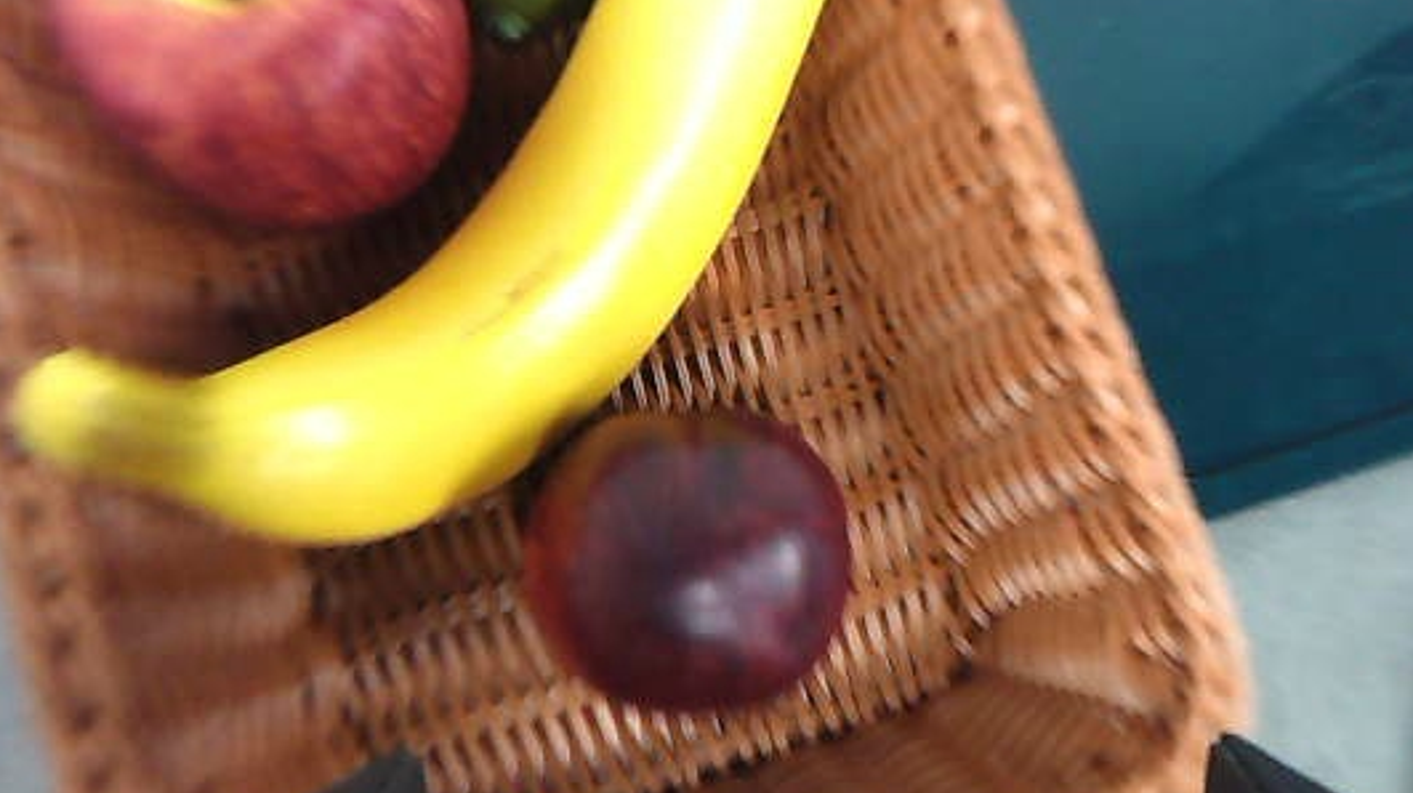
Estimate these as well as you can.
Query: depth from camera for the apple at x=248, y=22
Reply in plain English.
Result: The depth of the apple at x=248, y=22 is 201 millimeters.
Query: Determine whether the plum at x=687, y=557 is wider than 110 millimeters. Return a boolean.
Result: false
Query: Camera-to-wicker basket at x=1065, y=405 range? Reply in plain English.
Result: The depth of the wicker basket at x=1065, y=405 is 236 millimeters.
